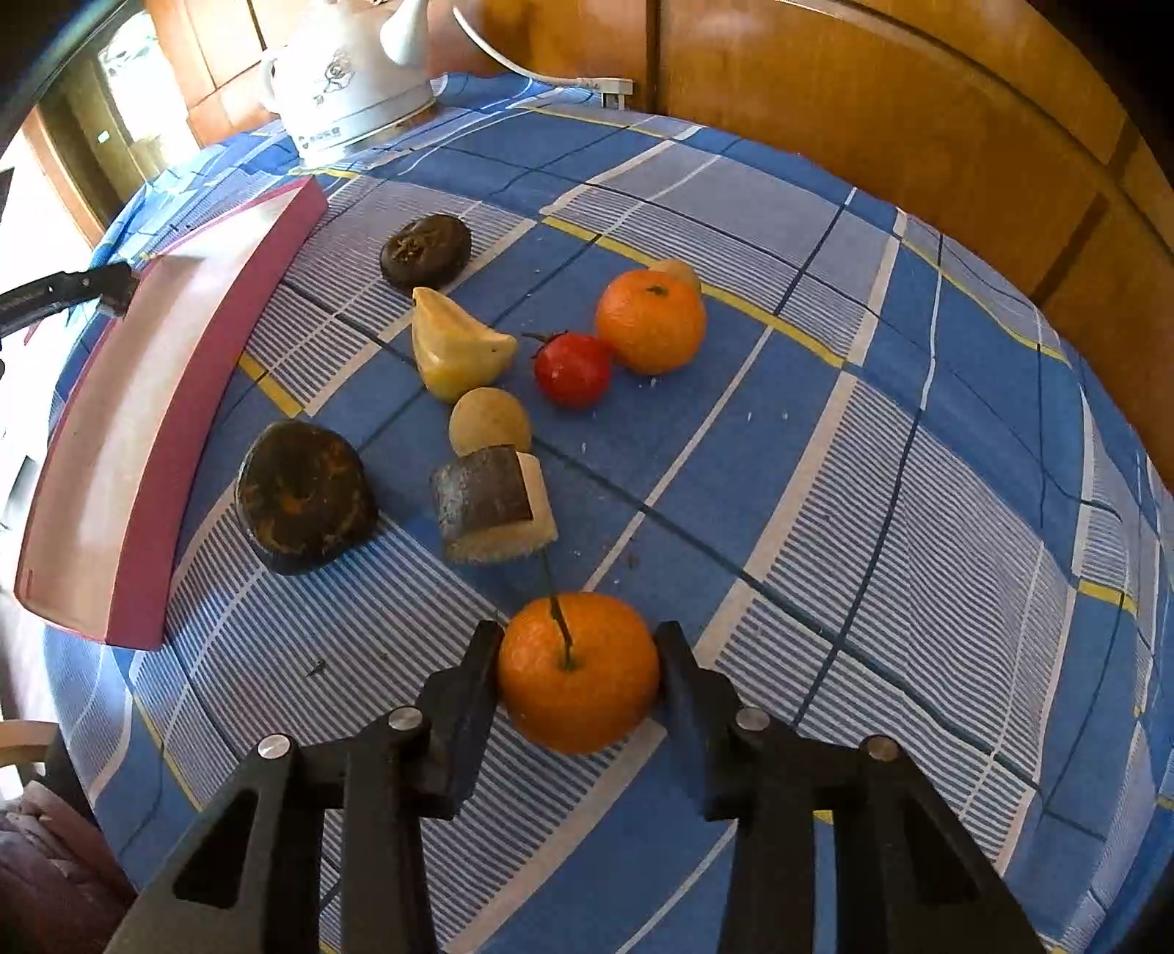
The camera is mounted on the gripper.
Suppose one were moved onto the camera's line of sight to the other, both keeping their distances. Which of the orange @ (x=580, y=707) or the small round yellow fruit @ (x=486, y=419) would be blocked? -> The small round yellow fruit
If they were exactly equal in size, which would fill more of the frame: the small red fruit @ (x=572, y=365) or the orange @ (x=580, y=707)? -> The orange
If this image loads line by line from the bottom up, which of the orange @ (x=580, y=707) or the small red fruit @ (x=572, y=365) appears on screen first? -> The orange
